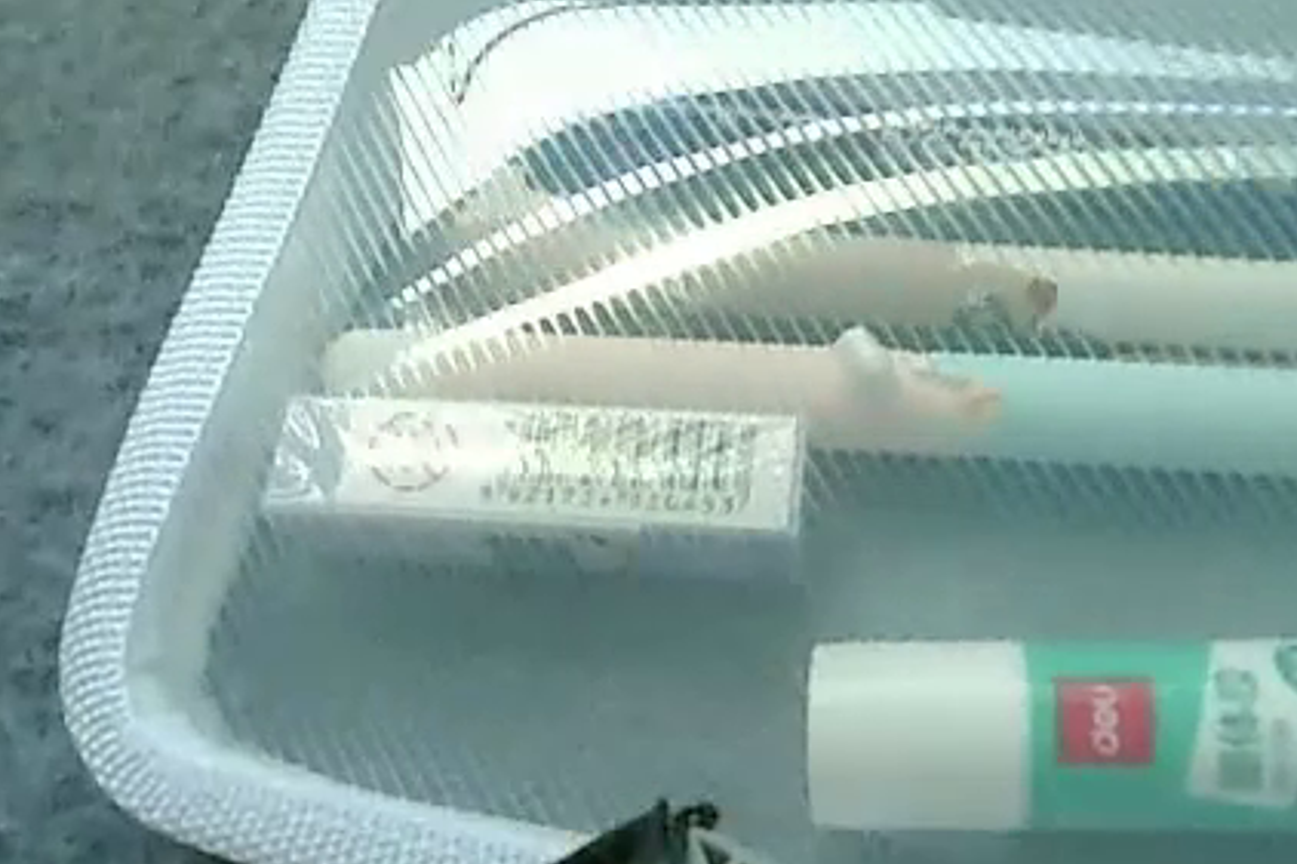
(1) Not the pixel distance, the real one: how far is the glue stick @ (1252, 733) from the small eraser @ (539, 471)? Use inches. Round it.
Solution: 3 inches
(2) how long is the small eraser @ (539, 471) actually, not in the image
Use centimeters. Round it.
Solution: 6 centimeters
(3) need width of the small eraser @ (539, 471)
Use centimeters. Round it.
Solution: 2 centimeters
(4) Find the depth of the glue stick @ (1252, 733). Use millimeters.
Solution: 139 millimeters
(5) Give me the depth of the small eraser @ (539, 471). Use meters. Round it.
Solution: 0.16 meters
